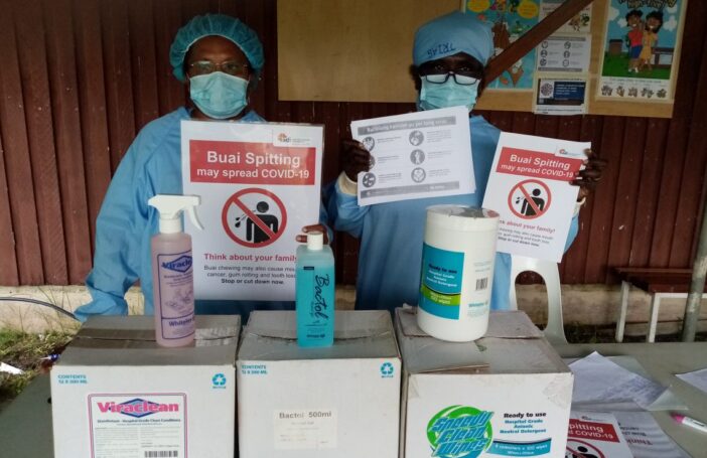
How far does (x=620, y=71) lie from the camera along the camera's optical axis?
11.2 ft

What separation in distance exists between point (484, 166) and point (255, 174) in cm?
86

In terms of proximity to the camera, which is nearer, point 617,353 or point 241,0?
point 617,353

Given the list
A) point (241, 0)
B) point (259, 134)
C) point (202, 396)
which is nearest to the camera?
point (202, 396)

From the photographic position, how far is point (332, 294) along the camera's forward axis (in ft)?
2.91

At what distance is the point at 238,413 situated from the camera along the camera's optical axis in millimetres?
864

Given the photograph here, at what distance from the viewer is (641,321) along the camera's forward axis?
3.97 metres

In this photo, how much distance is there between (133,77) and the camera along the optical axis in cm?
328

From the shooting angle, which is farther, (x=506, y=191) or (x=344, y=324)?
(x=506, y=191)

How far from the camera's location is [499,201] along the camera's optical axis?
1.59 meters

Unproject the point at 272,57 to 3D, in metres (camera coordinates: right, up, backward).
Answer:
(-0.54, 1.14, -3.27)

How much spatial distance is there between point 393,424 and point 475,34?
139cm

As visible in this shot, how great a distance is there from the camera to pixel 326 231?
1460 mm

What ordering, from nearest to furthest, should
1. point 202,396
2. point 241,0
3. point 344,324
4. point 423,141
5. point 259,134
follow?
point 202,396
point 344,324
point 259,134
point 423,141
point 241,0

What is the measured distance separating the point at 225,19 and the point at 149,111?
1891 millimetres

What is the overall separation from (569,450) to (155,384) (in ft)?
3.08

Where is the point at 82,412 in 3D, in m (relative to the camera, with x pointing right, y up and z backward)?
(-0.46, -0.31, -0.83)

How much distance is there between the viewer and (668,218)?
3.80 meters

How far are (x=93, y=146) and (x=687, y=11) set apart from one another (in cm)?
418

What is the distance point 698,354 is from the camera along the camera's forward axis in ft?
5.49

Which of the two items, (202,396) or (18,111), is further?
(18,111)

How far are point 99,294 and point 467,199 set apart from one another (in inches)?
49.4

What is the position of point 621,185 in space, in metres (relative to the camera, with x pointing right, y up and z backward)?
(2.02, 0.33, -3.70)
